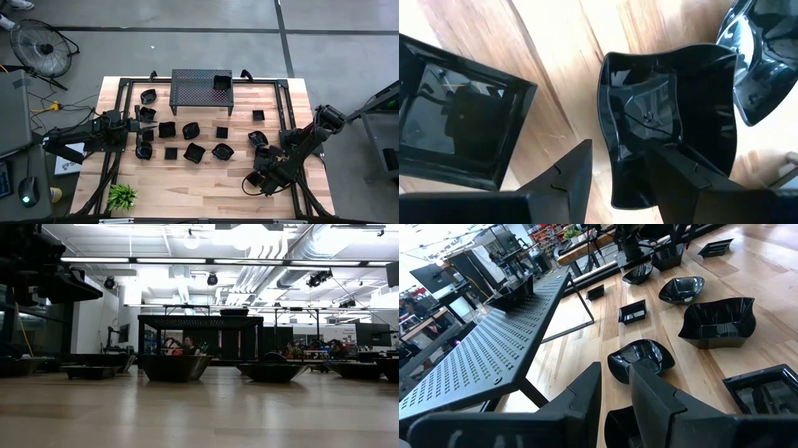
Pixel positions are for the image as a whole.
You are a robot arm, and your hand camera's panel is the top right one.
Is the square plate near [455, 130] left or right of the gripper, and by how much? 3.4 in left
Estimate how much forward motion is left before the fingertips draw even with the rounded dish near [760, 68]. roughly 1.8 in
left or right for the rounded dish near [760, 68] right
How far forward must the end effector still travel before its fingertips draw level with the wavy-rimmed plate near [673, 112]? roughly 0.6 in
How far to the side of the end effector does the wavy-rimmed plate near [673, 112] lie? 1.3 in right
